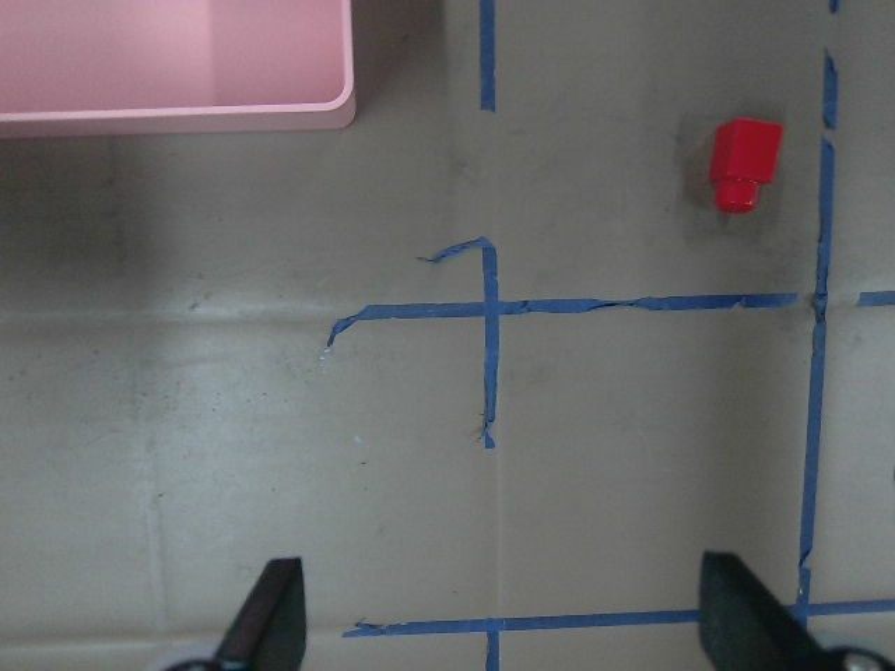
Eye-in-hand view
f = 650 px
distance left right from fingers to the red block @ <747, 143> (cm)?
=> Right by 18.0 centimeters
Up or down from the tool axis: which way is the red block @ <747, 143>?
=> Up
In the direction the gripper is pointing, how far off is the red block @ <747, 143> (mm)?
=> 281 millimeters
